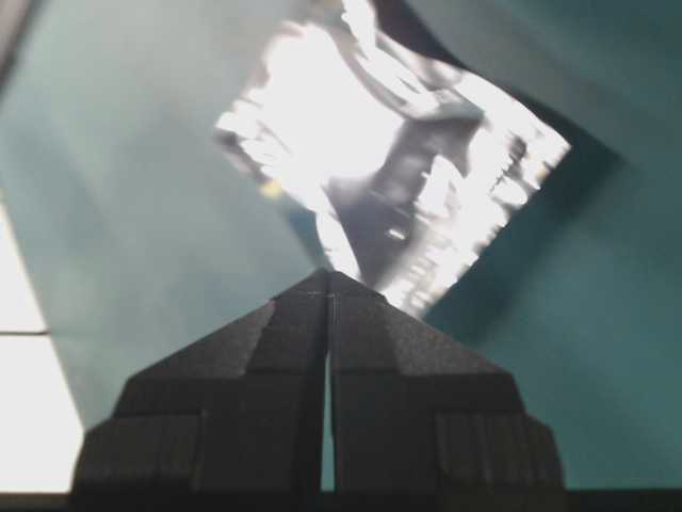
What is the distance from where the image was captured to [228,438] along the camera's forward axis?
0.262 ft

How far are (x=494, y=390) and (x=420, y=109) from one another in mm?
228

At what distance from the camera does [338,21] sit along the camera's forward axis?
1.102 feet

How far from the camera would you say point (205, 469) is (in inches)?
3.08

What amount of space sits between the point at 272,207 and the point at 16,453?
33.2 cm

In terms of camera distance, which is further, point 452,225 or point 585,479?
point 452,225

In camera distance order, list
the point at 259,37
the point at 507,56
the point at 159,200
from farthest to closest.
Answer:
the point at 159,200, the point at 259,37, the point at 507,56

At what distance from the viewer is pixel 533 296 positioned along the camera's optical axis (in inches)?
10.10

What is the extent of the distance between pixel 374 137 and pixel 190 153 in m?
0.152

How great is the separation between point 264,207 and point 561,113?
0.168 meters

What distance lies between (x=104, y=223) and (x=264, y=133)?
0.591 ft

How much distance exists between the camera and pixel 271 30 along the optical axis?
379 millimetres

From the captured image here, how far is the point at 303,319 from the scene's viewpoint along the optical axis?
0.120 meters

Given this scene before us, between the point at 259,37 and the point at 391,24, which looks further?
the point at 259,37

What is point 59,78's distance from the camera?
567 mm

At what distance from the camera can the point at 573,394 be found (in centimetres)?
24.3

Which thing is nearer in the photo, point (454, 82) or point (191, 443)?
point (191, 443)

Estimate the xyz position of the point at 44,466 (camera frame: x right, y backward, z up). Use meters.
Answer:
(-0.220, -0.520, -0.151)

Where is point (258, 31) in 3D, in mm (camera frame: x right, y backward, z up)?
(-44, -387, 131)

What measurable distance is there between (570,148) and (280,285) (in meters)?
0.162

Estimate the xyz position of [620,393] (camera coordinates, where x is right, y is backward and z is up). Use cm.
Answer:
(9.5, -23.2, -4.2)

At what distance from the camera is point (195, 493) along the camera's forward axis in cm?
7.9

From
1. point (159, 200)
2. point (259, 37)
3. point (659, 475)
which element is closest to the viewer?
point (659, 475)
